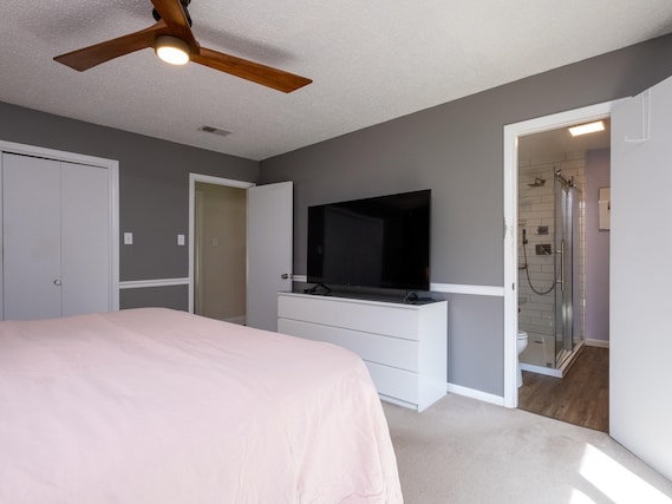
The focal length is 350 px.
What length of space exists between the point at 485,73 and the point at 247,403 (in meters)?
2.49

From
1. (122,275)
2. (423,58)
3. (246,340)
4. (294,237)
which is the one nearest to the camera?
(246,340)

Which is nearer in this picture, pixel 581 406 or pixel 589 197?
pixel 581 406

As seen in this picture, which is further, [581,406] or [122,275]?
[122,275]

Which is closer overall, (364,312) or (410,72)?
(410,72)

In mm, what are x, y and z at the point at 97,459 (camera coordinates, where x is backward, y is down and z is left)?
(-695, 403, 463)

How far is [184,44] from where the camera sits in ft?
5.19

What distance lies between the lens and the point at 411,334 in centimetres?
254

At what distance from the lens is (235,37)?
2.00 meters

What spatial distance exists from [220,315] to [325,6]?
15.1 feet

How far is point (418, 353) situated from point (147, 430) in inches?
79.8

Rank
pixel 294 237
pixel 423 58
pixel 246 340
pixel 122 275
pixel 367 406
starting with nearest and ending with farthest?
1. pixel 367 406
2. pixel 246 340
3. pixel 423 58
4. pixel 122 275
5. pixel 294 237

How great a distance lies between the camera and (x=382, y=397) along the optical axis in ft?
8.97

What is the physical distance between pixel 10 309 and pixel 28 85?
177cm

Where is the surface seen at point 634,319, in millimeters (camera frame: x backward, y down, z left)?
(-1923, 372, -1652)

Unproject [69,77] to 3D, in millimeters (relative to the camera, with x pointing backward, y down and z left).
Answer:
(-2439, -1189, 1814)

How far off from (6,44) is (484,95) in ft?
10.0

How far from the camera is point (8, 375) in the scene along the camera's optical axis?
3.61 feet

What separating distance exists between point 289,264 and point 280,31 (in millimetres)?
2504

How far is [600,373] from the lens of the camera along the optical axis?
3.19 m

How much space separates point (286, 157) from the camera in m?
4.24

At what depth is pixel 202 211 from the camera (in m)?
5.27

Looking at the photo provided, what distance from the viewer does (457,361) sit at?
110 inches
